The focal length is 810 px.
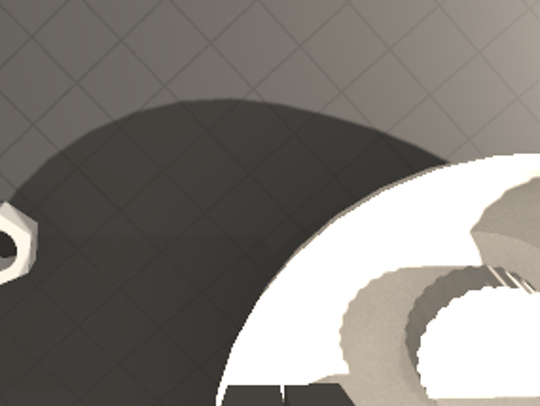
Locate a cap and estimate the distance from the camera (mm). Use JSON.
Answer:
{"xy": [486, 344], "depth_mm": 189}

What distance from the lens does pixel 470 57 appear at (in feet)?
0.609

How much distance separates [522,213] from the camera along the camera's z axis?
0.187 metres

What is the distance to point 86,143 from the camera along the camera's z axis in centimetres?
18.5

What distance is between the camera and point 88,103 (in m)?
0.182
